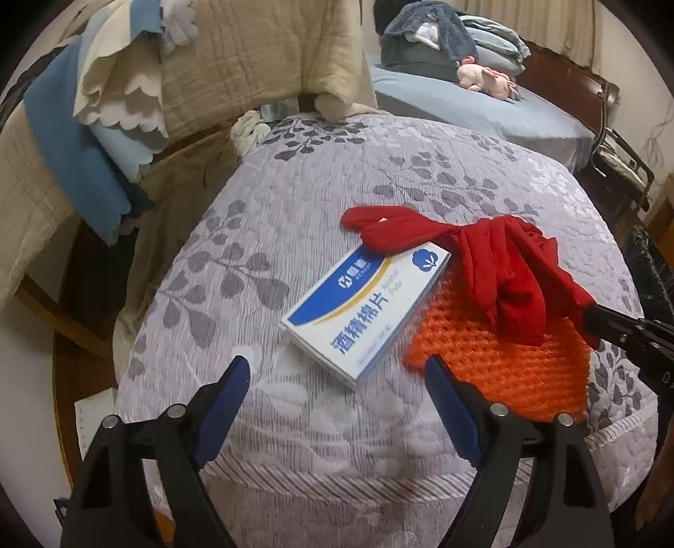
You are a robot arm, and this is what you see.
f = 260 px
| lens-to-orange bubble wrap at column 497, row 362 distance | 13 centimeters |
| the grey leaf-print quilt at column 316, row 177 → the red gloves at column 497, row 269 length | 21 centimeters |
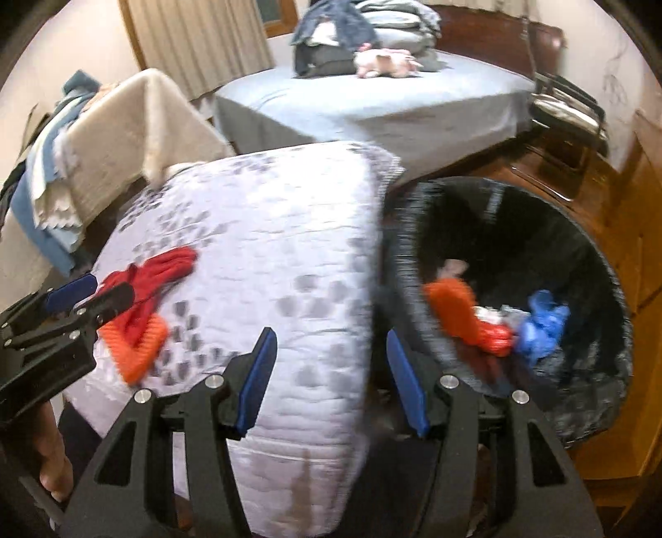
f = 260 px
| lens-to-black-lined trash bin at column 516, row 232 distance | 31 centimeters |
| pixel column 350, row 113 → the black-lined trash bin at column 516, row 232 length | 57 centimeters |
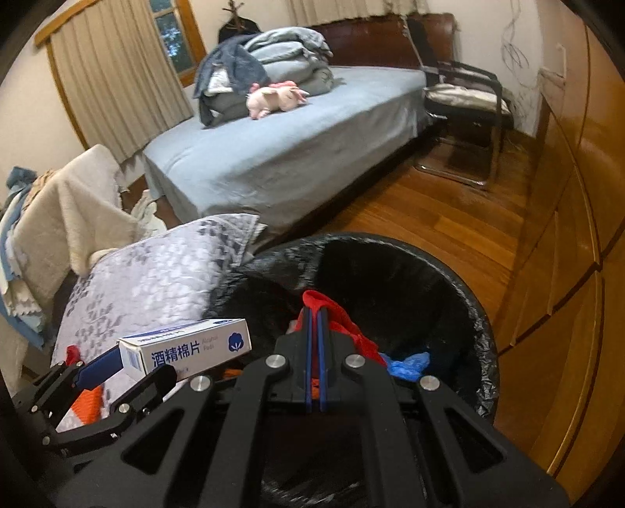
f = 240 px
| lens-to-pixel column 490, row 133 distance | 115 centimeters |
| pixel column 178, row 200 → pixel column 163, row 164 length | 30 centimeters |
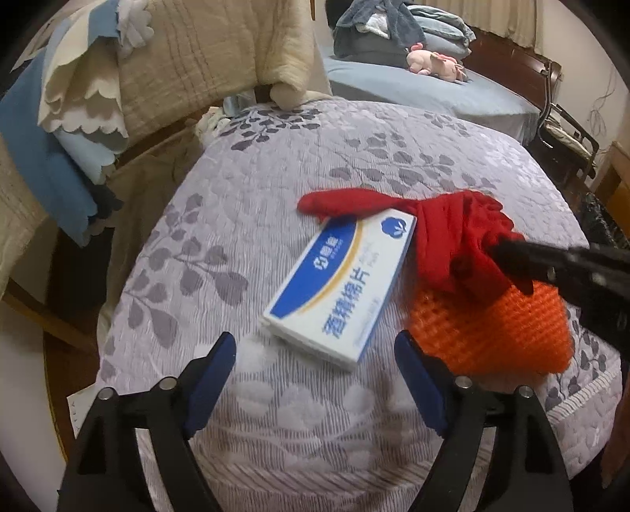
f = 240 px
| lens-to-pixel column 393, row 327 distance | 14 centimeters |
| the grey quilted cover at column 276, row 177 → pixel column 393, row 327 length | 18 centimeters |
